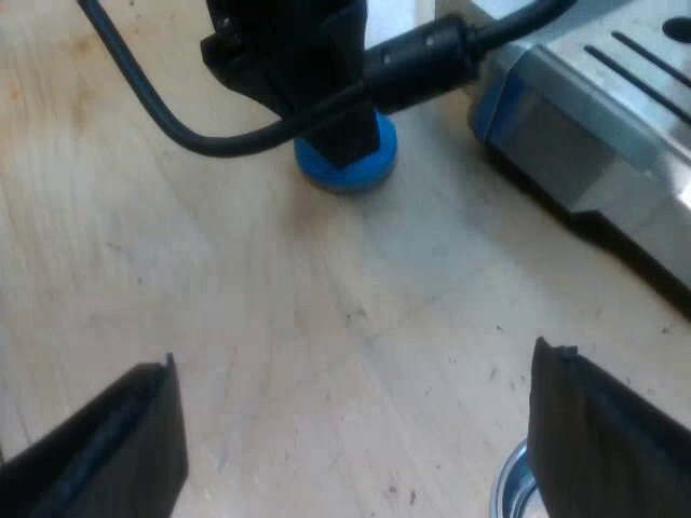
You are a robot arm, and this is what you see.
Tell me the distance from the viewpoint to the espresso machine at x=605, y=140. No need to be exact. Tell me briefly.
Roughly 25 cm from the viewpoint.

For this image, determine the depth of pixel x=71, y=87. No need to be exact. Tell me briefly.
Depth: 38 cm.

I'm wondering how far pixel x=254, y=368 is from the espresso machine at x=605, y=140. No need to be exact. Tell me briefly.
About 16 cm, straight-line.

